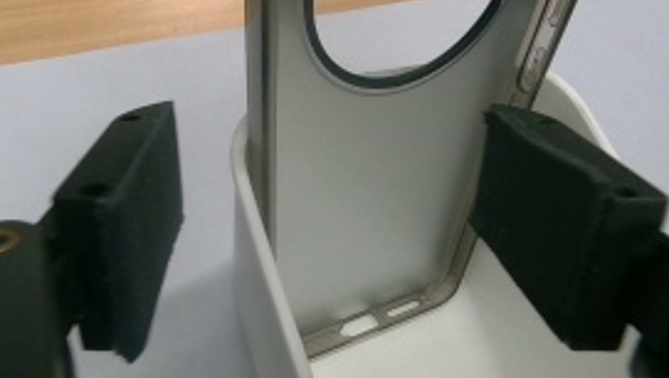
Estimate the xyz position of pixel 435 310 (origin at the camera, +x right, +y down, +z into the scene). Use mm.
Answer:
(39, 47, 212)

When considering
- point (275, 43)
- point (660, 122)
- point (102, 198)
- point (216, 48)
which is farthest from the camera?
point (660, 122)

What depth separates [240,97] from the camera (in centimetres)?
24.0

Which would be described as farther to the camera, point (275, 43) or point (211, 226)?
point (211, 226)

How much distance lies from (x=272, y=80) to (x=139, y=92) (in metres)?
0.144

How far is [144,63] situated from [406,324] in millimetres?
160

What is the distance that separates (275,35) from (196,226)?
0.124m

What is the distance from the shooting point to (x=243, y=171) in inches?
4.71

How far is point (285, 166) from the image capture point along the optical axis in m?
0.129

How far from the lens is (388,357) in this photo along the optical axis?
20.0 cm

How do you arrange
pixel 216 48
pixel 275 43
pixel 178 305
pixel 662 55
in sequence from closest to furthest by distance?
pixel 275 43 < pixel 178 305 < pixel 216 48 < pixel 662 55

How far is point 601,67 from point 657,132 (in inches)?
1.72

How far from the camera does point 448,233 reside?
0.637ft

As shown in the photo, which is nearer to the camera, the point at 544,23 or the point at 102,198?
the point at 102,198

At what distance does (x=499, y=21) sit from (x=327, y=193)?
0.200ft

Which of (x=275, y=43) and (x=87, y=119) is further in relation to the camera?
(x=87, y=119)

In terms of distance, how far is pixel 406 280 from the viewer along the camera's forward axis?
0.202 meters

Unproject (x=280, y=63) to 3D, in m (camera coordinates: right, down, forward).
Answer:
(-0.011, -0.025, 0.108)

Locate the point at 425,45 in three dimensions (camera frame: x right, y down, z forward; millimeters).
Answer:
(46, -73, 277)

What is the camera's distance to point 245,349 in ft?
0.628

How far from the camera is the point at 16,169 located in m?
0.202

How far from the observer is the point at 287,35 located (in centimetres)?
10.5

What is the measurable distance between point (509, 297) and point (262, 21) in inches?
5.39
